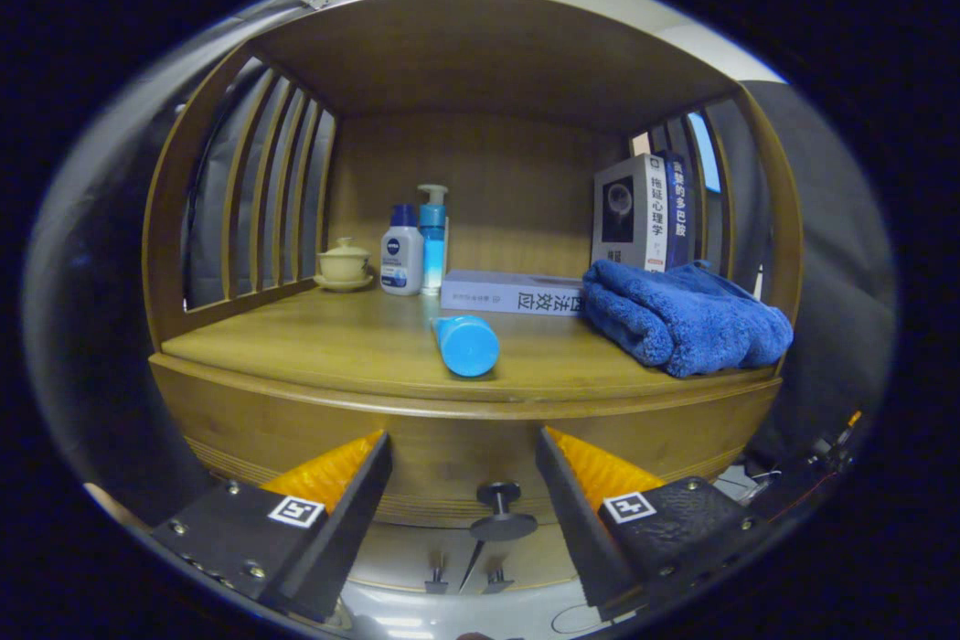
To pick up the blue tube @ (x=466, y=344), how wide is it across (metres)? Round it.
0.03 m
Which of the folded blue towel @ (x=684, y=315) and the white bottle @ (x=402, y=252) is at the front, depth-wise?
The folded blue towel
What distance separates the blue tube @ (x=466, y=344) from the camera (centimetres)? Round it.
15 cm
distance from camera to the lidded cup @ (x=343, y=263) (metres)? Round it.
0.38 m
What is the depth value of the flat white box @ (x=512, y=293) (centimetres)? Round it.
32 cm
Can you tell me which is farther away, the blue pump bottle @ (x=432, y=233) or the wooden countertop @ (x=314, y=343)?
The blue pump bottle
